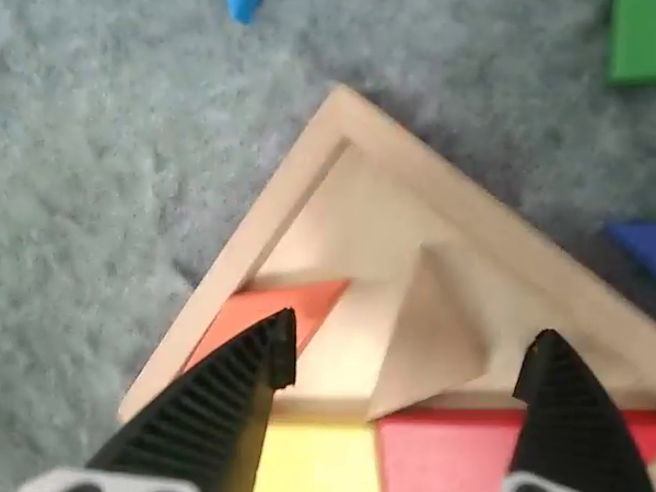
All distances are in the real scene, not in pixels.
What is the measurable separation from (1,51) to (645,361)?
0.746ft

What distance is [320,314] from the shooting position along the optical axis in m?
0.143

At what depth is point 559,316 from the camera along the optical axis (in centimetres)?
12.5

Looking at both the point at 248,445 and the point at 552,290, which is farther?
the point at 552,290

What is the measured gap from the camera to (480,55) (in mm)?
124

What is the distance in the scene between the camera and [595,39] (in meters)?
0.114

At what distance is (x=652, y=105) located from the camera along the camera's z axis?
0.112 m

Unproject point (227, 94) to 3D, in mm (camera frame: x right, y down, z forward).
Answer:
(-31, -46, 151)

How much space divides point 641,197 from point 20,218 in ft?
0.674

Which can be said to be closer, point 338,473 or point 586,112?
point 586,112

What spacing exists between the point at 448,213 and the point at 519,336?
0.036 metres

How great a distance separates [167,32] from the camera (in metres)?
0.156

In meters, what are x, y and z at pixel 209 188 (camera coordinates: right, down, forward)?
(-0.039, -0.019, 0.161)

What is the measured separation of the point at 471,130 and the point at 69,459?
0.654 ft

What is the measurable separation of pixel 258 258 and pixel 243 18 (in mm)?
70

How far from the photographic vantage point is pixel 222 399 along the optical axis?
0.096m

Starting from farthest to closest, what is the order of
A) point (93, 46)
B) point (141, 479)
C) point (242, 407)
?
point (93, 46) > point (242, 407) > point (141, 479)

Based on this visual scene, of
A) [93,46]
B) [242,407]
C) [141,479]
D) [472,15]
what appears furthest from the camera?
[93,46]

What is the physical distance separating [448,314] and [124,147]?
120mm

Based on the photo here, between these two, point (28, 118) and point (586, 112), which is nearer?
point (586, 112)

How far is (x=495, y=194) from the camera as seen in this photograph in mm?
129

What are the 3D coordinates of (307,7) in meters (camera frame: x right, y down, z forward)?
(-0.006, -0.066, 0.137)

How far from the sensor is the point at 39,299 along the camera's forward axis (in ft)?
0.640
